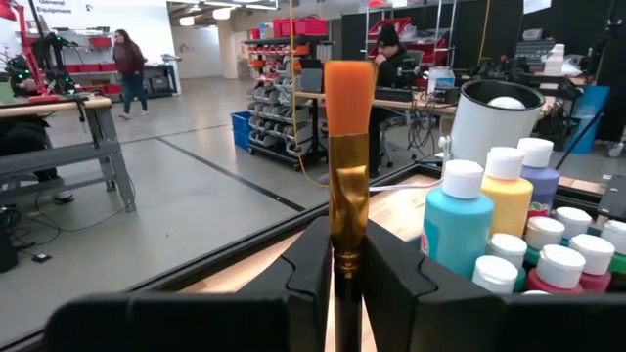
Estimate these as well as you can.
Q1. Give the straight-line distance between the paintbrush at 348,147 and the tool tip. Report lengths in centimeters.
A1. approximately 3.6 cm

